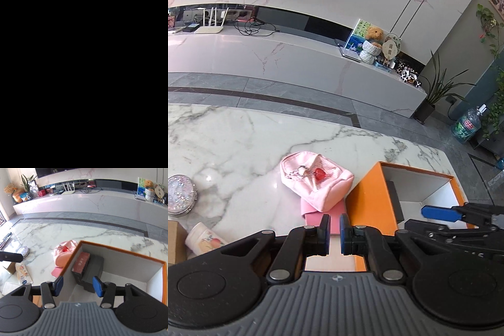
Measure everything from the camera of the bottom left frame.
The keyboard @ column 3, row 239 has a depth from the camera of 0.49 metres.
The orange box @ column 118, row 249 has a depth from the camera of 0.20 metres.
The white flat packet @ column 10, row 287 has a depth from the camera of 0.24 metres.
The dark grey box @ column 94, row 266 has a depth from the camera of 0.22 metres.
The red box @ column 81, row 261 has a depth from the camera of 0.22 metres.
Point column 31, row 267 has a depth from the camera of 0.34 metres.
